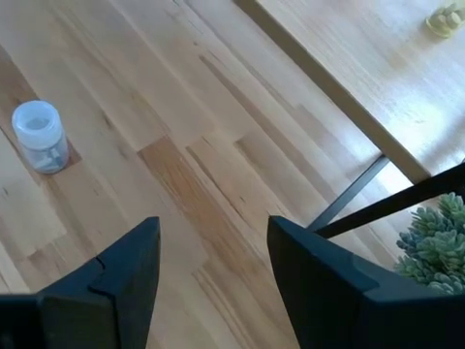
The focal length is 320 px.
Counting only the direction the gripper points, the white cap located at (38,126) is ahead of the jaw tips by 13 cm.
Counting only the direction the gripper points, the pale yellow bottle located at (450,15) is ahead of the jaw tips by 15 cm.
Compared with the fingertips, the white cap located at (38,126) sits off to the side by 12 cm left.
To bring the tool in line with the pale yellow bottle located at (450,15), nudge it right.
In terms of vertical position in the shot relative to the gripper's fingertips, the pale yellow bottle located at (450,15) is further up.
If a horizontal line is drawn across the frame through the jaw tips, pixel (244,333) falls below it.
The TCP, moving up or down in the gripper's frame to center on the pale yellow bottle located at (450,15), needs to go 8 cm up.
